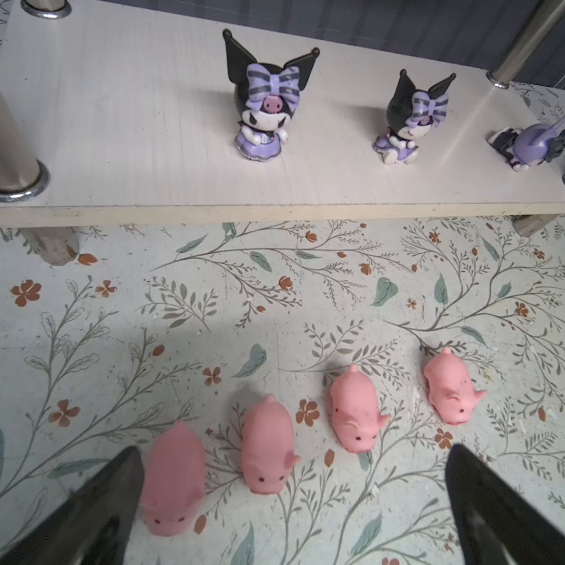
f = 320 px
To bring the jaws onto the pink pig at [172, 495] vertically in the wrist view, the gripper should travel seven centimetres down.
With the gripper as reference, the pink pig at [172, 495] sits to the left.
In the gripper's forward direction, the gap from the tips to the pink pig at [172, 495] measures four centimetres.
